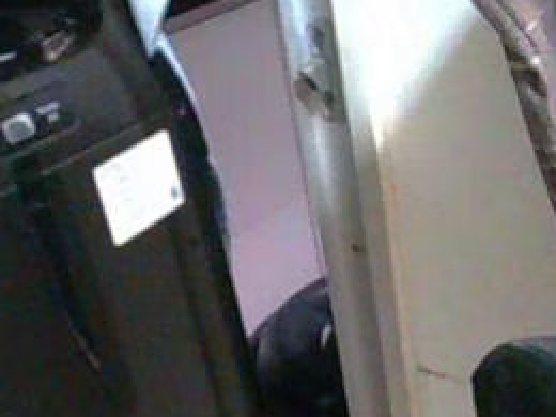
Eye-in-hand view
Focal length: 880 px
point (163, 133) depth from viewpoint: 48.6 centimeters
lens-to-point (131, 306) distance: 46.6 centimeters
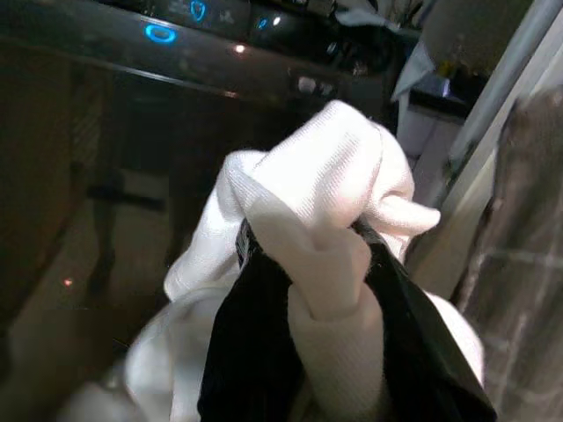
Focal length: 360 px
point (281, 258) depth from viewpoint: 6.2 centimeters
lens-to-point (305, 141) distance: 7.3 centimeters
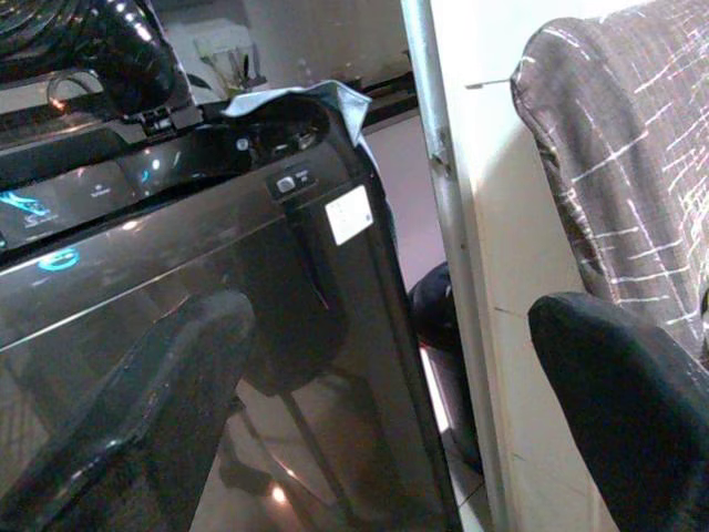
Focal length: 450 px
point (425, 471) depth from viewpoint: 61.7 centimeters
lens-to-point (390, 343) distance: 53.2 centimeters
